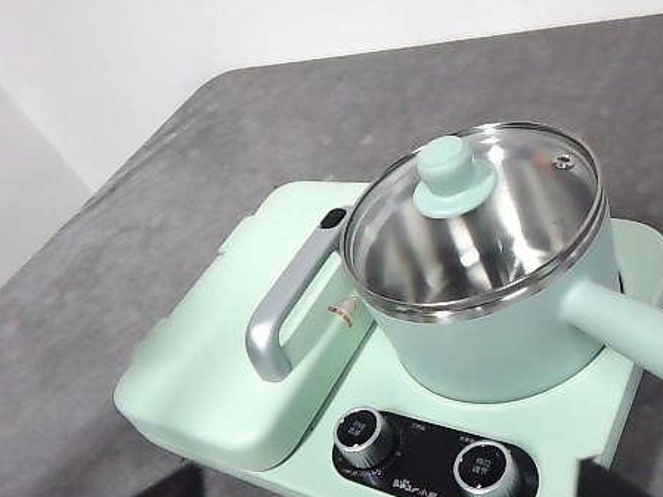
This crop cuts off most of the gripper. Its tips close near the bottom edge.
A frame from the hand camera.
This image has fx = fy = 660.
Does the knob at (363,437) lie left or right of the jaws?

Should be left.

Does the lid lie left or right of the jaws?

Should be right.

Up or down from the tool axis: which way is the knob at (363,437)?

Shift down.

